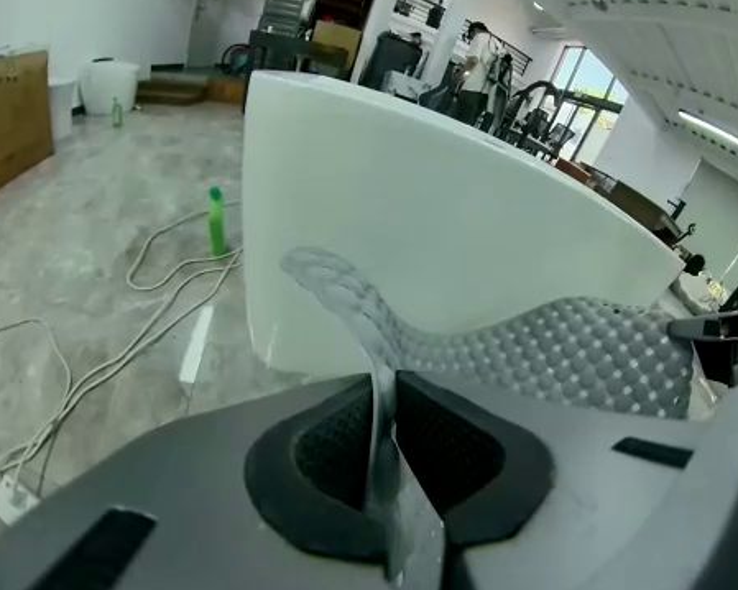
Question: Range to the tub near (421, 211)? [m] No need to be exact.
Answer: 0.29 m

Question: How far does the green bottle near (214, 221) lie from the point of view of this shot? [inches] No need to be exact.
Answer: 25 in

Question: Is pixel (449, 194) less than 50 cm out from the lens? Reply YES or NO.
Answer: YES

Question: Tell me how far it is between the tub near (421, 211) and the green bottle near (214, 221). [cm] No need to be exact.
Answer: 63 cm

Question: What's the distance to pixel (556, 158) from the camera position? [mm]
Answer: 3181 mm

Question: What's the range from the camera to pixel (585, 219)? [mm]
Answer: 317 mm

